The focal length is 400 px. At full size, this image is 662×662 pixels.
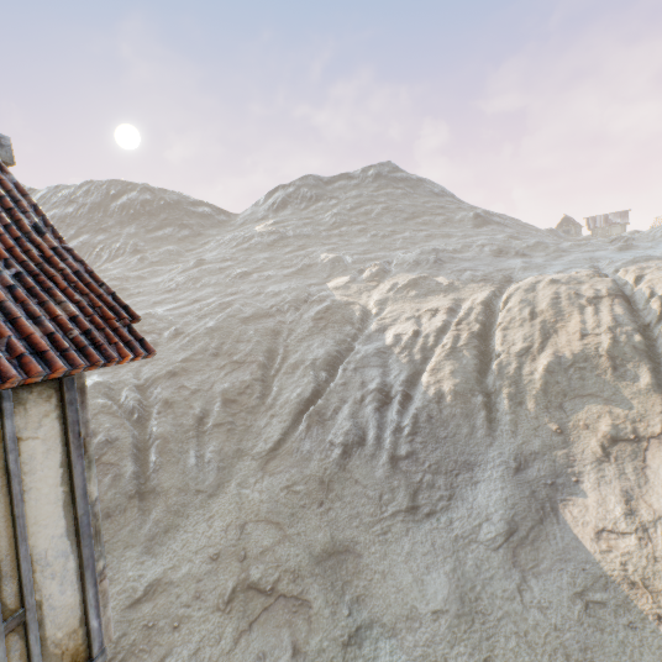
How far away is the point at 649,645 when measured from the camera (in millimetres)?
13063

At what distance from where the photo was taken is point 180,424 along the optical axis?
84.9ft

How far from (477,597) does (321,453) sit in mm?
10136

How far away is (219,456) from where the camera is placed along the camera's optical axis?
928 inches

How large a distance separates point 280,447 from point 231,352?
13.2 m

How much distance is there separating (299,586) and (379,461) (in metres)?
7.75

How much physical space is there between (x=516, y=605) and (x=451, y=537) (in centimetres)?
341

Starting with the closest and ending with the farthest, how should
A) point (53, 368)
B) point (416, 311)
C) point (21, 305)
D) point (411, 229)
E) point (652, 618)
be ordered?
point (53, 368) < point (21, 305) < point (652, 618) < point (416, 311) < point (411, 229)

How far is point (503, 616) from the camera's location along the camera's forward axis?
1458 centimetres

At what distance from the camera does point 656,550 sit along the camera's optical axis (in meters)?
15.7

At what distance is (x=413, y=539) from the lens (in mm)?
17976

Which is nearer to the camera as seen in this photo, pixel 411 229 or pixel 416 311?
pixel 416 311

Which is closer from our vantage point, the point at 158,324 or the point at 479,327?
the point at 479,327

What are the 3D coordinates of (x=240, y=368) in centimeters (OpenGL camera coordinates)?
(-758, -312, -3234)

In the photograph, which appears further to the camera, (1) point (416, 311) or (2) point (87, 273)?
(1) point (416, 311)

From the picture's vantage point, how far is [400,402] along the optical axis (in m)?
25.6

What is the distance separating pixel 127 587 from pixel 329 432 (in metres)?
12.4

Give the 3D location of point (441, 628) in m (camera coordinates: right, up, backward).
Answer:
(3.88, -10.56, -14.57)

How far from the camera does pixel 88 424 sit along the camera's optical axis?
402 centimetres

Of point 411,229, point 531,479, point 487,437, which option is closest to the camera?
point 531,479

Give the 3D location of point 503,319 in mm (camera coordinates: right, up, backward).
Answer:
(13545, 943, -32245)

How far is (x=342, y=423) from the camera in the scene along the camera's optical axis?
80.3 ft

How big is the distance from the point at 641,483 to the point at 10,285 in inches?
913
